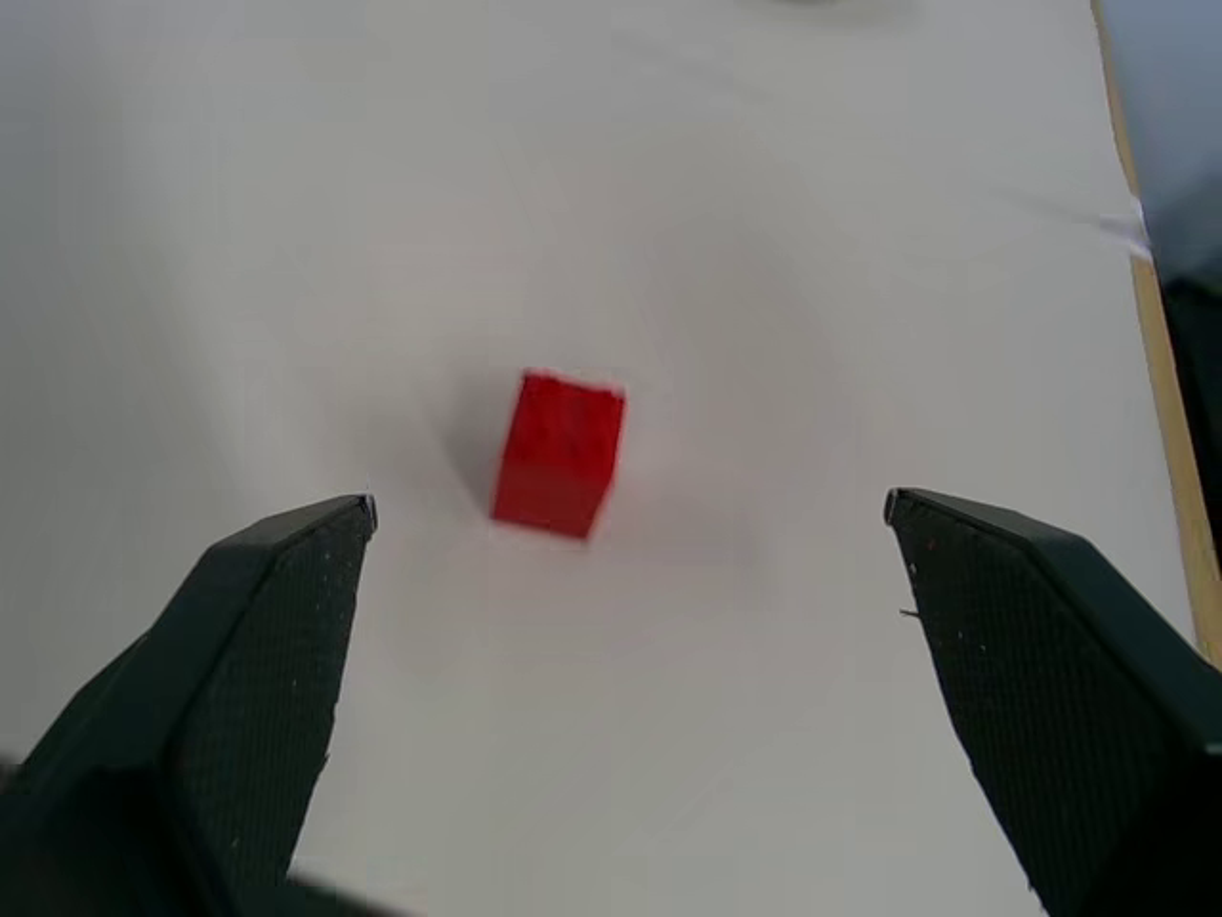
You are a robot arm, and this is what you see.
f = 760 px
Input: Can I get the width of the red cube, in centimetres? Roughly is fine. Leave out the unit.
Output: 3
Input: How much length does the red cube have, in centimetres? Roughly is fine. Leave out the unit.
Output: 4
